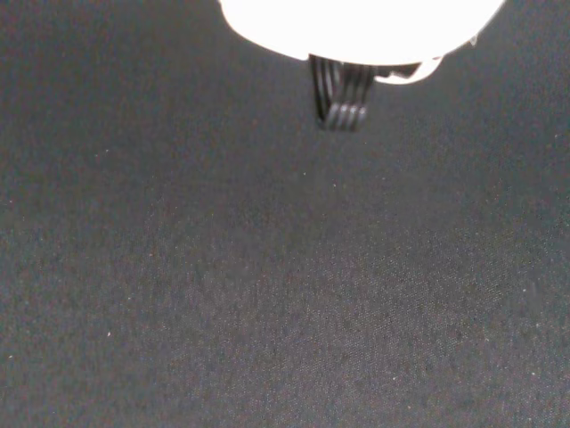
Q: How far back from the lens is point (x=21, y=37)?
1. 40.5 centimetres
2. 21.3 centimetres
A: 2
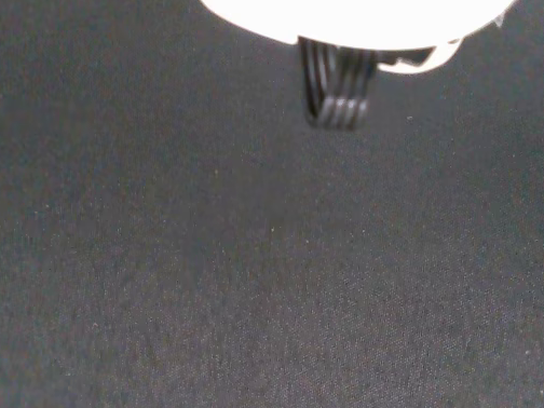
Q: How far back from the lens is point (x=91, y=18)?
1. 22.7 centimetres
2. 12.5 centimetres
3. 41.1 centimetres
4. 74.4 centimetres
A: 1
